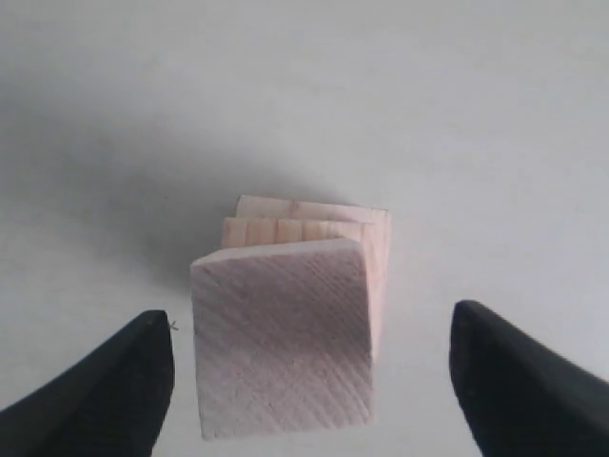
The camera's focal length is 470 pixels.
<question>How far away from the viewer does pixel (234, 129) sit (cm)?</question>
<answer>Close to 31.5 centimeters.</answer>
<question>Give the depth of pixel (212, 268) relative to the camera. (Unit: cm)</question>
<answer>Pixel (212, 268) sits about 12.4 centimeters away.</answer>
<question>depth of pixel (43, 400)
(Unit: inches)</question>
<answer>3.1 inches or so.</answer>
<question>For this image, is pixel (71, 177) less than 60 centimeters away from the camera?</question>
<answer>yes</answer>
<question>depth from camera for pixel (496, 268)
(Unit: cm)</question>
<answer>The depth is 31.1 centimeters.</answer>
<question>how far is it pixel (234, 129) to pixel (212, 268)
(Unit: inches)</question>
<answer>Just about 8.1 inches.</answer>
